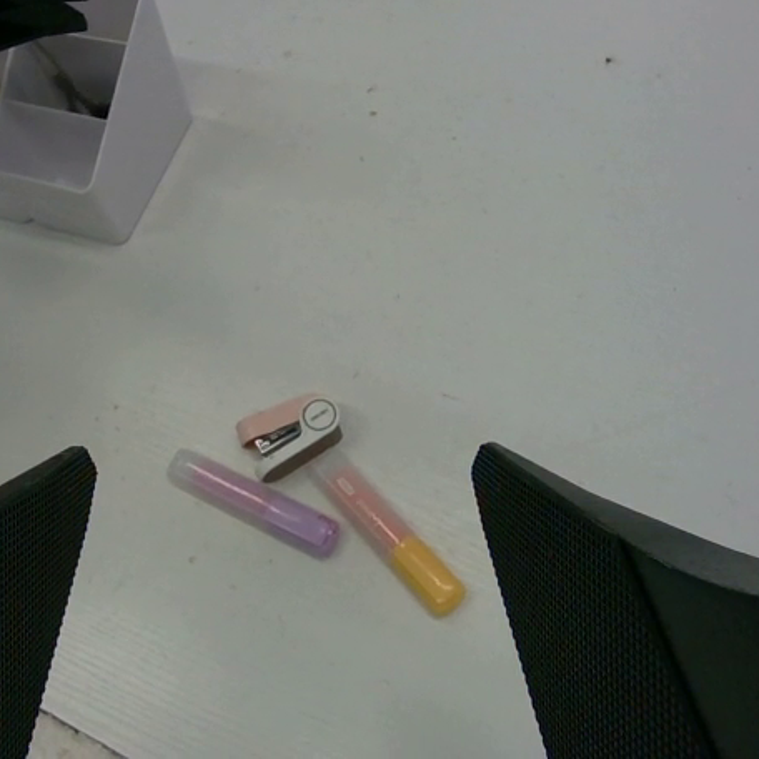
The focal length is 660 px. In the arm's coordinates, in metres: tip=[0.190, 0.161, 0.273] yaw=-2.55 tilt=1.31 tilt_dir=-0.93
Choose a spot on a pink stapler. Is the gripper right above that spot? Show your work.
Pink stapler: pixel (290, 428)
Spot straight below the gripper: (369, 585)
Offset right in the image: about -0.043 m
Offset up in the image: about 0.093 m
Image right, in the arm's axes = (cos(yaw), sin(yaw)) = (cos(-2.55), sin(-2.55)) = (-0.830, -0.558)
Image up, in the arm's axes = (-sin(yaw), cos(yaw)) = (0.558, -0.830)
Move = offset right * image right + offset up * image up = -0.043 * (-0.830, -0.558) + 0.093 * (0.558, -0.830) = (0.088, -0.053) m
New position = tip + move = (0.190, 0.161) + (0.088, -0.053) = (0.278, 0.108) m
Length of the move = sqrt(0.088^2 + (-0.053)^2) = 0.103 m
Lined up (within 0.02 m)? 0.103 >= 0.02, so no
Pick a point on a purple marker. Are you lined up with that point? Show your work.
Purple marker: pixel (252, 503)
Spot straight below the gripper: (369, 585)
Offset right in the image: about -0.069 m
Offset up in the image: about 0.049 m
Image right, in the arm's axes = (cos(yaw), sin(yaw)) = (cos(-2.55), sin(-2.55)) = (-0.830, -0.558)
Image up, in the arm's axes = (-sin(yaw), cos(yaw)) = (0.558, -0.830)
Move = offset right * image right + offset up * image up = -0.069 * (-0.830, -0.558) + 0.049 * (0.558, -0.830) = (0.085, -0.002) m
New position = tip + move = (0.190, 0.161) + (0.085, -0.002) = (0.275, 0.159) m
Length of the move = sqrt(0.085^2 + (-0.002)^2) = 0.085 m
Lined up (within 0.02 m)? 0.085 >= 0.02, so no
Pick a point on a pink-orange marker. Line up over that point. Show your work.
Pink-orange marker: pixel (388, 540)
Spot straight below the gripper: (369, 585)
Offset right in the image: about 0.013 m
Offset up in the image: about 0.024 m
Image right, in the arm's axes = (cos(yaw), sin(yaw)) = (cos(-2.55), sin(-2.55)) = (-0.830, -0.558)
Image up, in the arm's axes = (-sin(yaw), cos(yaw)) = (0.558, -0.830)
Move = offset right * image right + offset up * image up = 0.013 * (-0.830, -0.558) + 0.024 * (0.558, -0.830) = (0.003, -0.027) m
New position = tip + move = (0.190, 0.161) + (0.003, -0.027) = (0.193, 0.134) m
Length of the move = sqrt(0.003^2 + (-0.027)^2) = 0.027 m
Lined up to begin with (within 0.02 m)? 0.027 >= 0.02, so no
